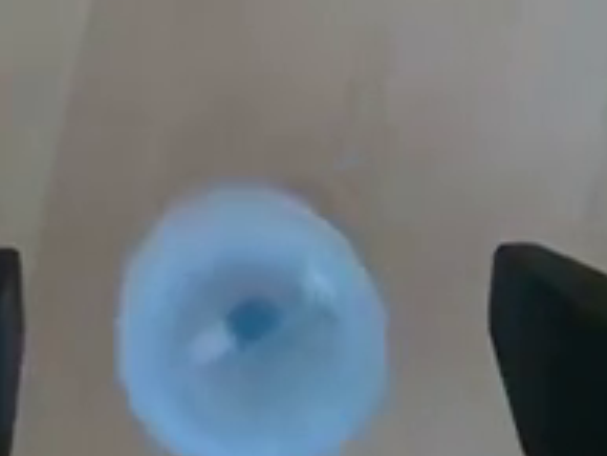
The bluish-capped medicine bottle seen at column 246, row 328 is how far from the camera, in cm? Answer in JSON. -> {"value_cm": 12.3}
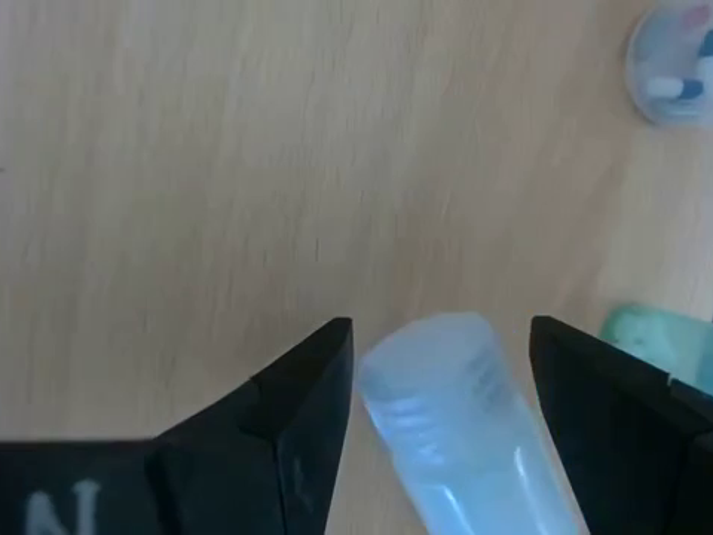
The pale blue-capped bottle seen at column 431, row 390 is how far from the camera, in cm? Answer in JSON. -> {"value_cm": 11.9}
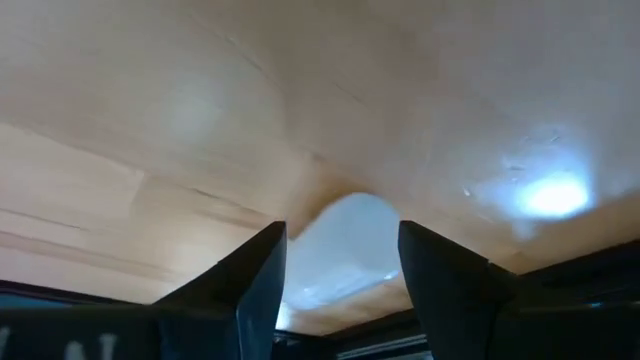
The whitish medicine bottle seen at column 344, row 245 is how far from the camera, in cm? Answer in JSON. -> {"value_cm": 13.3}
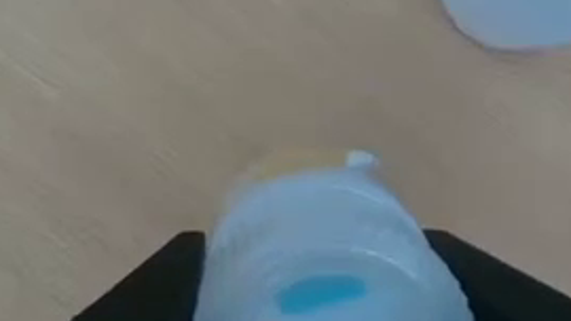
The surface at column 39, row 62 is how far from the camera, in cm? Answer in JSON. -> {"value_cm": 13.5}
